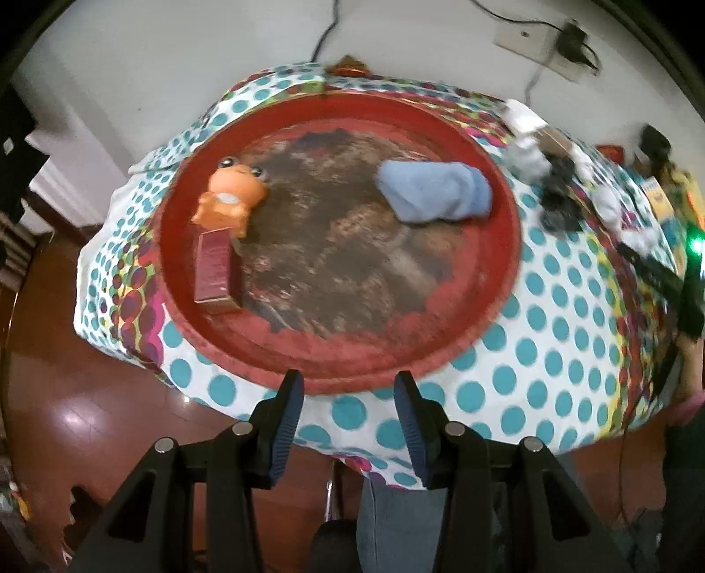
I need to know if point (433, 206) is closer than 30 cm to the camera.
Yes
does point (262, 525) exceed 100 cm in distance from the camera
No
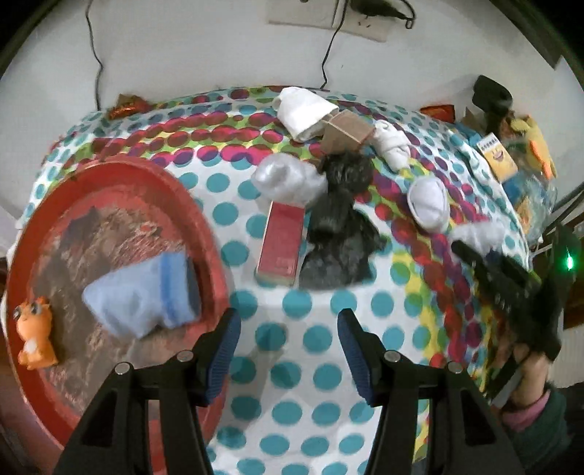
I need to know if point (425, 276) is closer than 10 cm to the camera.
No
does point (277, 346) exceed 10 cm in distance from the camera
Yes
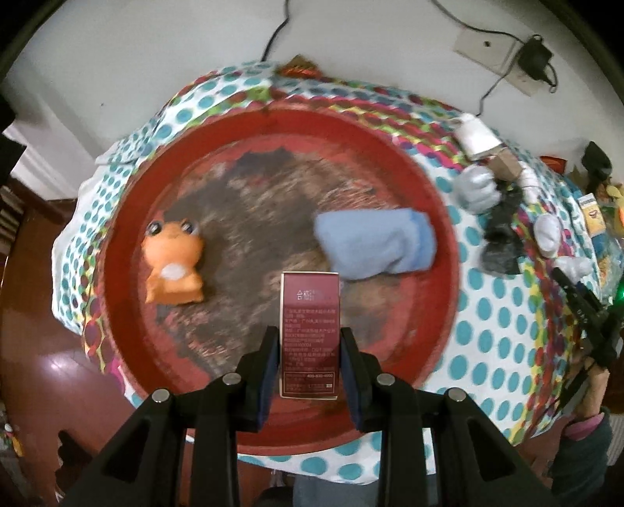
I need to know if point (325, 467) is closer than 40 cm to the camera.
Yes
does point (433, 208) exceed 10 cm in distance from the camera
Yes
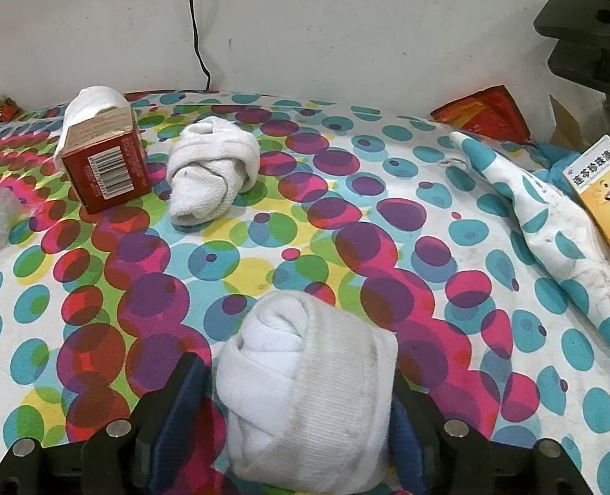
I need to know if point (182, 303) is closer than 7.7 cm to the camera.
No
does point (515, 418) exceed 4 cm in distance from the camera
Yes
